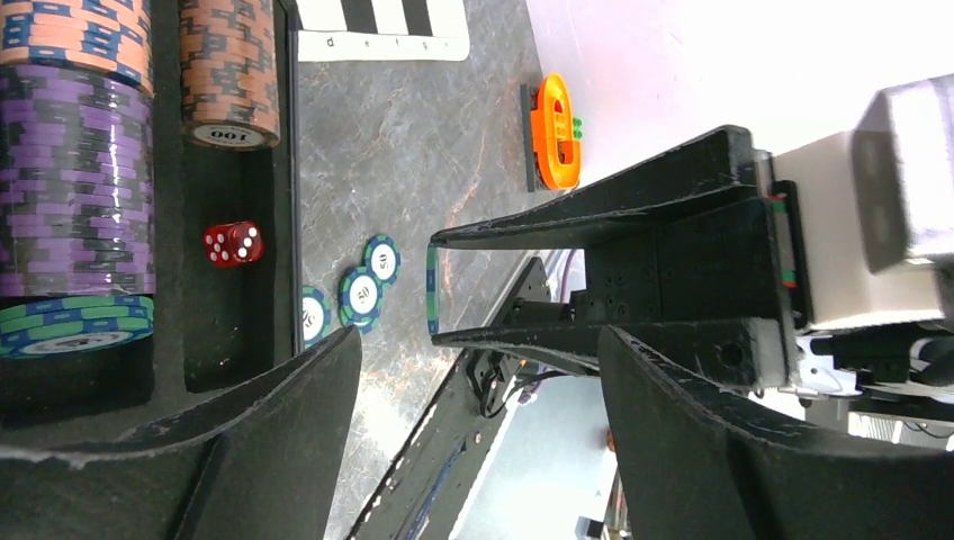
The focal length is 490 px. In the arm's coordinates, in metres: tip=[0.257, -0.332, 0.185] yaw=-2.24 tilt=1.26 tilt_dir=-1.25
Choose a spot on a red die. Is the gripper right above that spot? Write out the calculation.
Red die: pixel (233, 241)
Spot straight below the gripper: (221, 321)
Gap right in the picture ≈ -0.004 m
Gap up in the picture ≈ 0.035 m
Picture right, in the arm's axes = (cos(yaw), sin(yaw)) = (cos(-2.24), sin(-2.24)) = (-0.620, -0.784)
Picture up, in the arm's axes = (-sin(yaw), cos(yaw)) = (0.784, -0.620)
Move = gap right · picture right + gap up · picture up = -0.004 · (-0.620, -0.784) + 0.035 · (0.784, -0.620) = (0.030, -0.019) m
Target = tip + move = (0.257, -0.332) + (0.030, -0.019) = (0.287, -0.351) m
Distance to move = √(0.030² + (-0.019)²) = 0.036 m
Lined up (within 0.02 m)? 0.036 ≥ 0.02, so no
